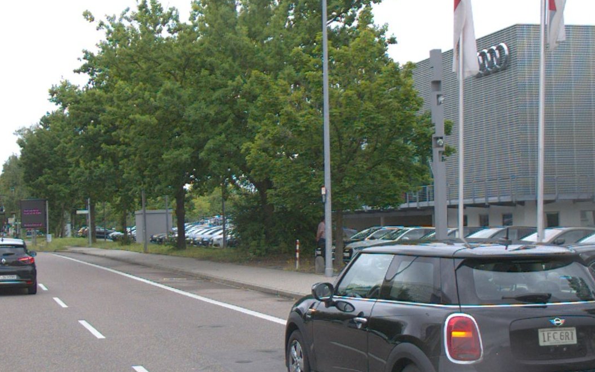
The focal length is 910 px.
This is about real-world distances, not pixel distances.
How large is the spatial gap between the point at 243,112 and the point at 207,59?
404 centimetres

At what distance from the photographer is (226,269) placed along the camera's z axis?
32364 mm

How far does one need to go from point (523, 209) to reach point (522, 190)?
1.06 metres

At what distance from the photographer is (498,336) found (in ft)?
18.6

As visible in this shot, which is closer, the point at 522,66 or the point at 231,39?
the point at 231,39

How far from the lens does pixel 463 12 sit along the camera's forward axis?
21.2 metres

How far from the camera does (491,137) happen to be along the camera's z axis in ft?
178

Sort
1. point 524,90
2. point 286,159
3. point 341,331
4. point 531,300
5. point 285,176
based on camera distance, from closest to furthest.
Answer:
point 531,300 → point 341,331 → point 285,176 → point 286,159 → point 524,90

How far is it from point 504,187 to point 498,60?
693cm

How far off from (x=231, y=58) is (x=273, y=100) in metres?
8.63

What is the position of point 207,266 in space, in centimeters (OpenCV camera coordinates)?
(-349, 297, 3488)

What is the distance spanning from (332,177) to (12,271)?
11473 mm

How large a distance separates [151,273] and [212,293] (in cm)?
1106

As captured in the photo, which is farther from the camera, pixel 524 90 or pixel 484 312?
pixel 524 90

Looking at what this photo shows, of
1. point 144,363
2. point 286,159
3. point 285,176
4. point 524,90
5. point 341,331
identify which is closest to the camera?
point 341,331

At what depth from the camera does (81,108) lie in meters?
46.6

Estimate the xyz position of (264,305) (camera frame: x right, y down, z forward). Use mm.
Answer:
(-695, 2445, 19331)

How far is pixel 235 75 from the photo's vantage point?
111ft

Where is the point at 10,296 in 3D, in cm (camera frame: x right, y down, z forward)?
(-756, 277, 2336)

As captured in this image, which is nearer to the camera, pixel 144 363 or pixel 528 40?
pixel 144 363

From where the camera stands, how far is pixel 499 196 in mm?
50793

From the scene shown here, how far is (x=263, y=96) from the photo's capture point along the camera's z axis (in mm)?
32983

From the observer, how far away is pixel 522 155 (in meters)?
51.7
